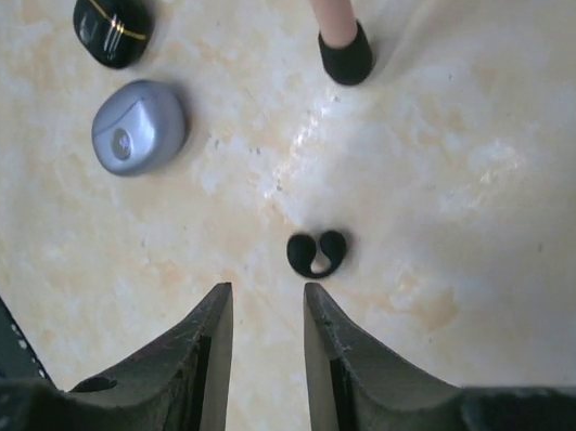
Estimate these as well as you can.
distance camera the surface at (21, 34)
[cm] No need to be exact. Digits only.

36

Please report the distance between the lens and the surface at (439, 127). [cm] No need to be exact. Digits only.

19

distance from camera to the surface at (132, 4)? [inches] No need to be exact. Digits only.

10

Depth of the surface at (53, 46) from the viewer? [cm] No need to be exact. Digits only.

33

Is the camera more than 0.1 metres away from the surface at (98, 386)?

No

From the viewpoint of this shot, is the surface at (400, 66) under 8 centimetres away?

No

